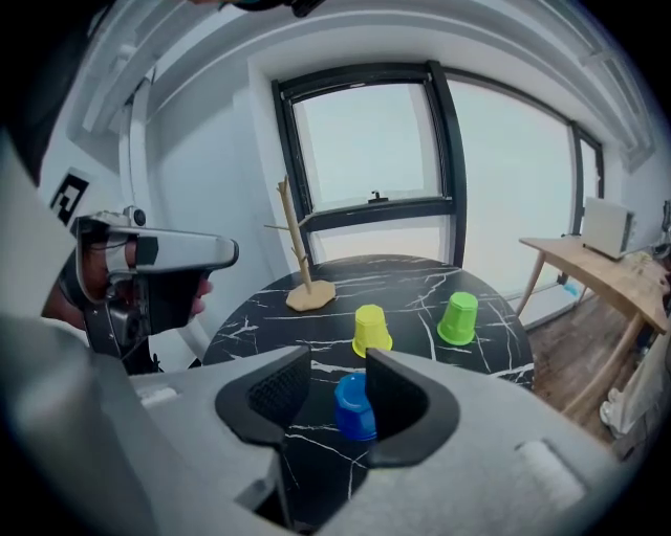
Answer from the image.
Does this frame include the green cup? Yes or no?

Yes.

At which pixel can you see a tree, and how far away, in centimeters?

x=302, y=262, 44.5 cm

Depth estimate for the blue cup, please. In centimeters, please.

The depth is 12.5 cm.

Find a yellow cup. Give the pixel, then the depth in centimeters.

x=370, y=331, 24.0 cm

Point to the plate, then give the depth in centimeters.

This image doesn't seem to have a plate in it.

